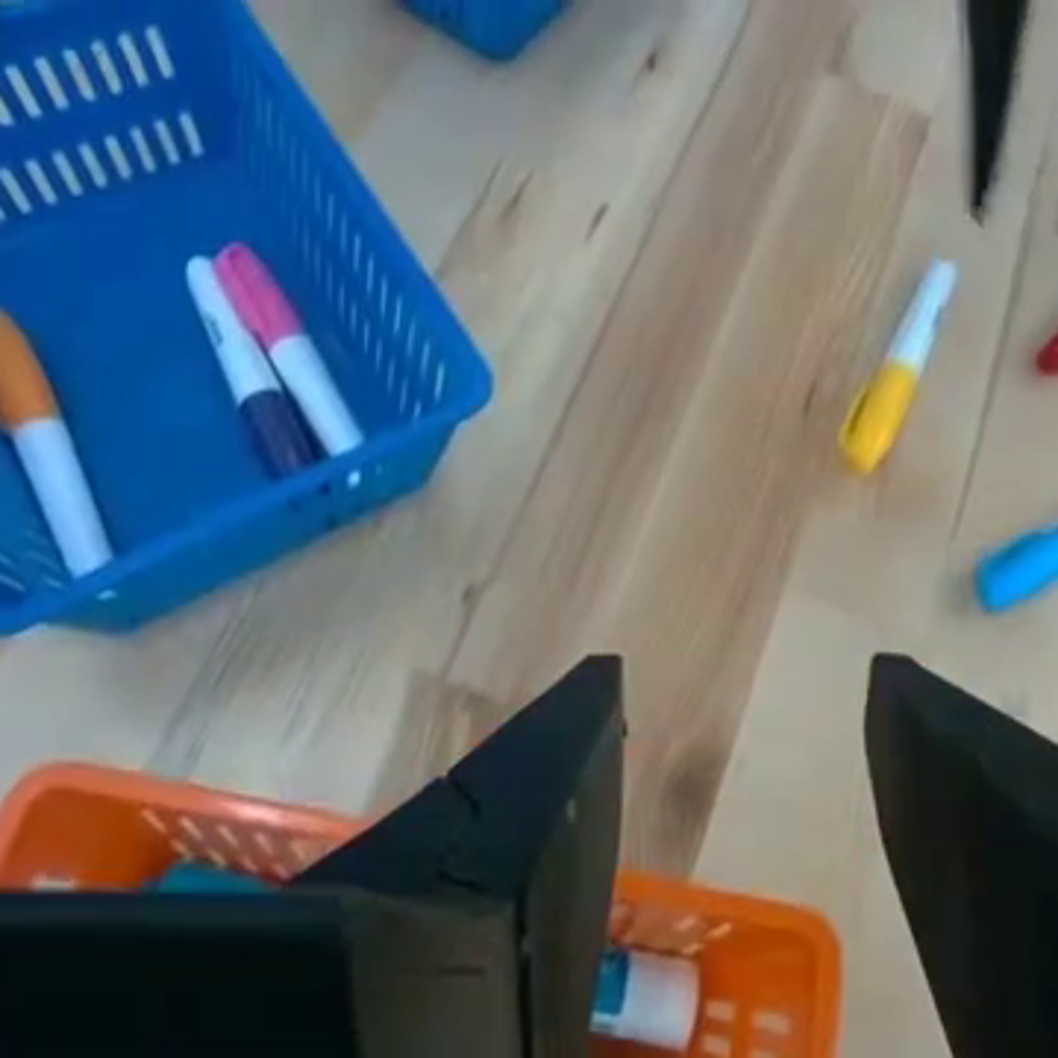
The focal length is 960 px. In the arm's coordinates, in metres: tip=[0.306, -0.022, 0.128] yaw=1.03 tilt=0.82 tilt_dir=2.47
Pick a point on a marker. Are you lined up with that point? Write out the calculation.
Marker: pixel (645, 1003)
Spot straight below the gripper: (628, 869)
Offset right in the picture ≈ 0.001 m
Offset up in the picture ≈ -0.029 m
Picture right, in the arm's axes = (cos(yaw), sin(yaw)) = (cos(1.03), sin(1.03)) = (0.515, 0.857)
Picture up, in the arm's axes = (-sin(yaw), cos(yaw)) = (-0.857, 0.515)
Move = offset right × picture right + offset up × picture up = 0.001 × (0.515, 0.857) + (-0.029) × (-0.857, 0.515) = (0.025, -0.014) m
Goal = tip + move = (0.306, -0.022) + (0.025, -0.014) = (0.331, -0.036) m
Length of the move = √(0.025² + (-0.014)²) = 0.029 m
Lined up (within 0.02 m)? 0.029 ≥ 0.02, so no
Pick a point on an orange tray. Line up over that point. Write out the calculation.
Orange tray: pixel (74, 839)
Spot straight below the gripper: (628, 869)
Offset right in the picture ≈ -0.107 m
Offset up in the picture ≈ -0.004 m
Picture right, in the arm's axes = (cos(yaw), sin(yaw)) = (cos(1.03), sin(1.03)) = (0.515, 0.857)
Picture up, in the arm's axes = (-sin(yaw), cos(yaw)) = (-0.857, 0.515)
Move = offset right × picture right + offset up × picture up = -0.107 × (0.515, 0.857) + (-0.004) × (-0.857, 0.515) = (-0.052, -0.094) m
Goal = tip + move = (0.306, -0.022) + (-0.052, -0.094) = (0.254, -0.116) m
Length of the move = √((-0.052)² + (-0.094)²) = 0.107 m
Lined up already (within 0.02 m)? 0.107 ≥ 0.02, so no
